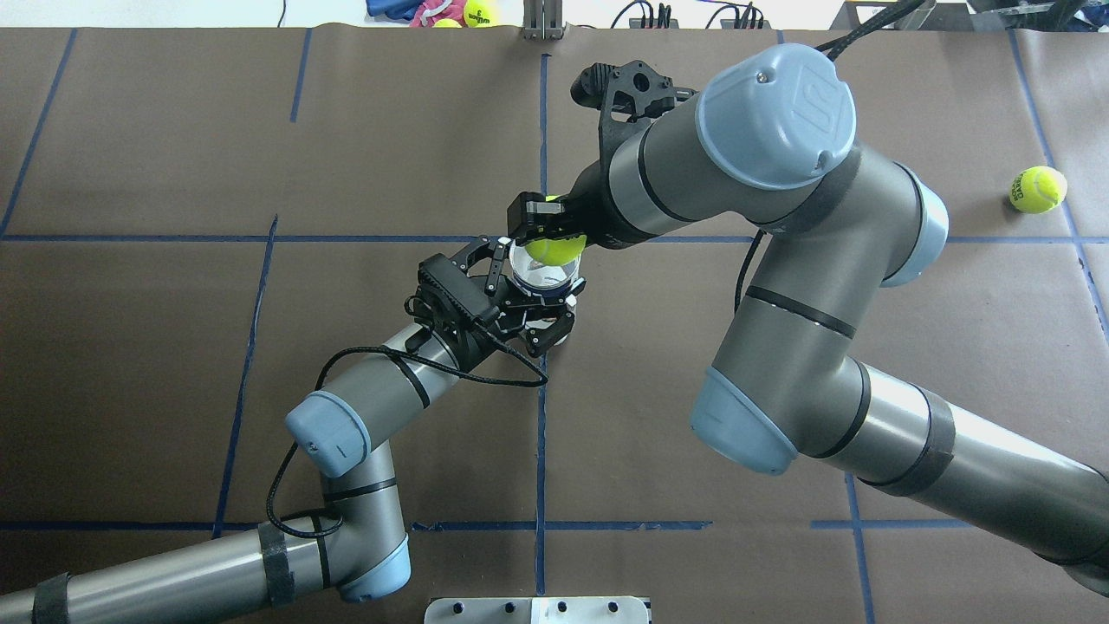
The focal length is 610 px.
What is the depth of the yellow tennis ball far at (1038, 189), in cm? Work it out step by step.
Real span ~ 6.6 cm
Endpoints: (1038, 166), (1038, 212)
Apparent span = 212 - 166 = 46 px
Depth = focal length * real span / apparent span = 610 * 6.6 / 46 = 87.5 cm
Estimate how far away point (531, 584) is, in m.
0.73
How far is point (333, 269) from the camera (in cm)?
88.0
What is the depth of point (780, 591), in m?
0.73
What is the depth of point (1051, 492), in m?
0.41
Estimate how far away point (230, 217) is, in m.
0.90
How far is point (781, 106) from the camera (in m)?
0.31
